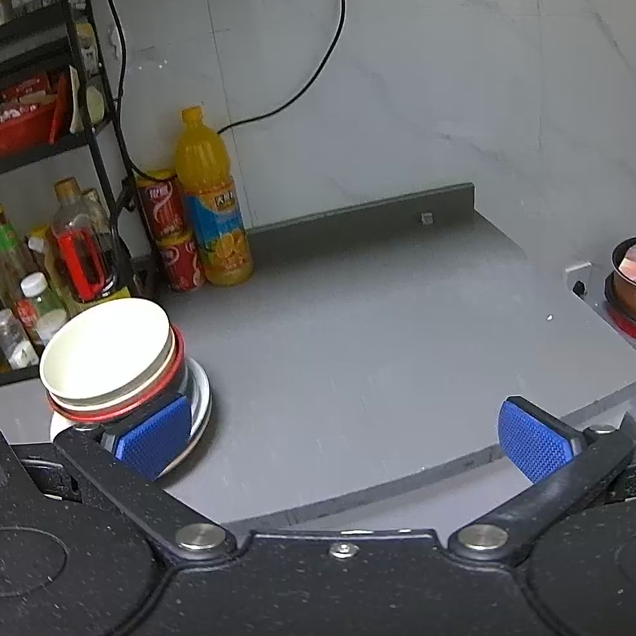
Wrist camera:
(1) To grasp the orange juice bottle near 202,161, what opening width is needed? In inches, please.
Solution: 3.0 inches
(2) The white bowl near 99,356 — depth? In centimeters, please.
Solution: 46.4 centimeters
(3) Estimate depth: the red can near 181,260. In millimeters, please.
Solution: 712 millimeters
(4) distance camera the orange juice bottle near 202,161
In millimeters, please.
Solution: 633 millimeters
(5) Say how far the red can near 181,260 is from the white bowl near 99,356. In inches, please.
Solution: 10.8 inches
